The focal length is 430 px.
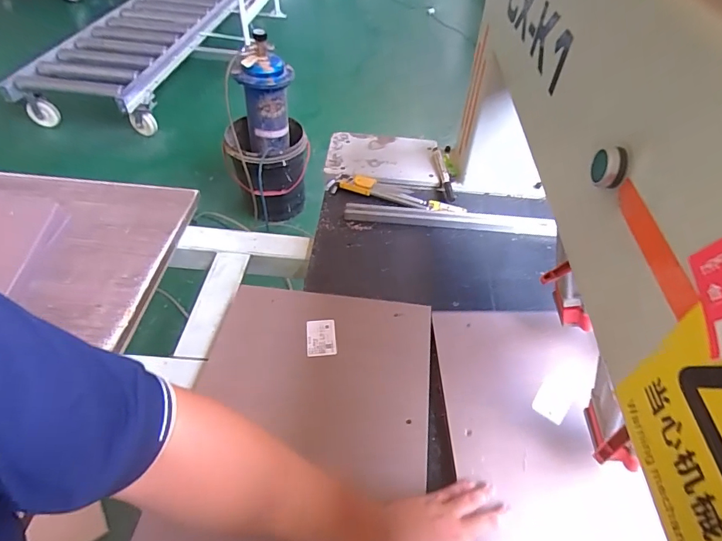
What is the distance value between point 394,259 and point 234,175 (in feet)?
4.40

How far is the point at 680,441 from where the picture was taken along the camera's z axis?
0.705 feet

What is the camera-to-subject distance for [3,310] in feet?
0.85

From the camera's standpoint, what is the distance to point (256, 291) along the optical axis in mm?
694

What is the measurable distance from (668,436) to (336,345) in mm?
445

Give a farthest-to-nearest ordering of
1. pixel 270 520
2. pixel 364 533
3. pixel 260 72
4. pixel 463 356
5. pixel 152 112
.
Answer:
pixel 152 112 > pixel 260 72 > pixel 463 356 > pixel 364 533 > pixel 270 520

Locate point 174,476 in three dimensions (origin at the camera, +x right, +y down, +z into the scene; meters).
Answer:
(-0.137, 0.153, 0.334)

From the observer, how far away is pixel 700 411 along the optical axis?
20.4 centimetres

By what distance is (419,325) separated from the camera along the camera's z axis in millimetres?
648

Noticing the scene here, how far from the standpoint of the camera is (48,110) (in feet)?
7.31

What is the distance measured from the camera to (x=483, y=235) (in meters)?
0.81

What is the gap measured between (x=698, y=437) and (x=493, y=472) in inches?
13.34

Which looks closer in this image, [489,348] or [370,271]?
[489,348]

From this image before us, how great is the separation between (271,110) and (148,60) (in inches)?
40.51

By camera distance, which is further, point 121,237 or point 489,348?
point 121,237

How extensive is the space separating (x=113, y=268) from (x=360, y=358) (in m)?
0.43

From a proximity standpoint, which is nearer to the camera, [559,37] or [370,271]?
[559,37]

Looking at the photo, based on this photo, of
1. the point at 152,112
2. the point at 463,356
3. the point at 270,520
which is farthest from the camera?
the point at 152,112

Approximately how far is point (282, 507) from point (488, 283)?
1.626ft

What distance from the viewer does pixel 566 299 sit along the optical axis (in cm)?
55.4

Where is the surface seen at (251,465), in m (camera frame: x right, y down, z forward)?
(-0.085, 0.153, 0.347)

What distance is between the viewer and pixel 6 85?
2.06 m

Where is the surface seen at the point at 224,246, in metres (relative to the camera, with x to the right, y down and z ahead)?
(-0.248, -0.045, 0.819)
